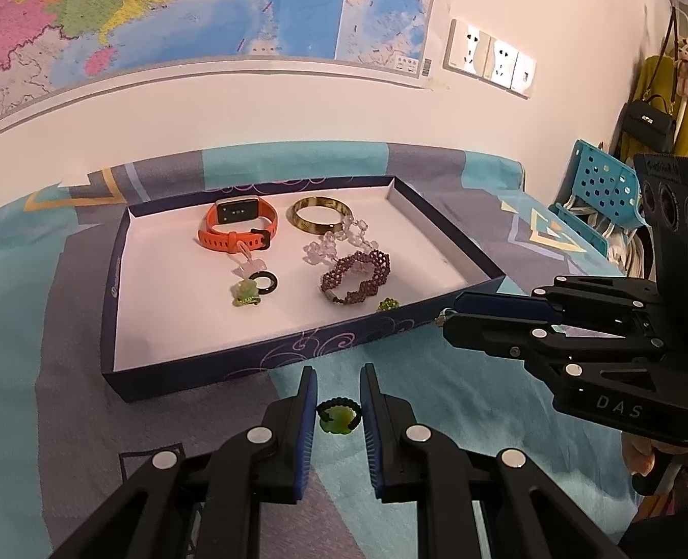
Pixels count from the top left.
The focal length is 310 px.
I want to know how far the spot at x=328, y=78 is from the camera.
=> The depth is 13.2 inches.
What's the depth to the spot at x=264, y=364?
=> Depth: 6.8 inches.
depth from camera for the spot at x=185, y=337
=> Depth: 7.2 inches.
Estimate the true distance between the spot at x=108, y=415 and the spot at x=185, y=337.
=> Approximately 2.9 inches.
How far from the camera would you say the spot at x=352, y=261 is?
=> 9.7 inches, roughly.
